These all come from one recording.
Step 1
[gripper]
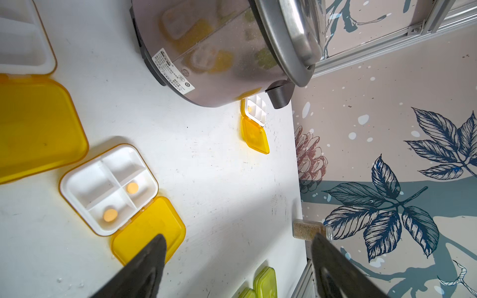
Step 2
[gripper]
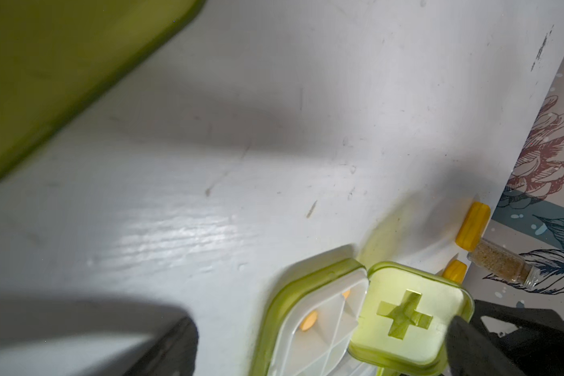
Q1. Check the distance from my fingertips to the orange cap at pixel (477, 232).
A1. roughly 38.0 cm

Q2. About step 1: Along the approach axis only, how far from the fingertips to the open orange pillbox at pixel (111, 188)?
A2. roughly 7.4 cm

